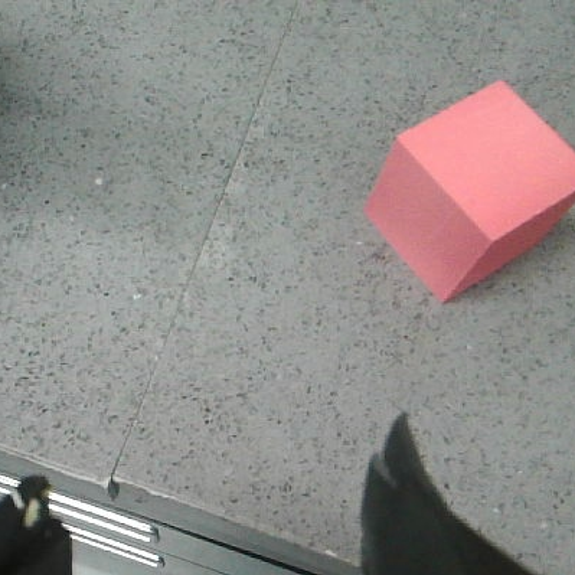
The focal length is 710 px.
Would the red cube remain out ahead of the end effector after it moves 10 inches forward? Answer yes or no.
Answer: no
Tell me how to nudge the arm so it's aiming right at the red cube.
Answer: right by 4.4 inches, up by 0.9 inches
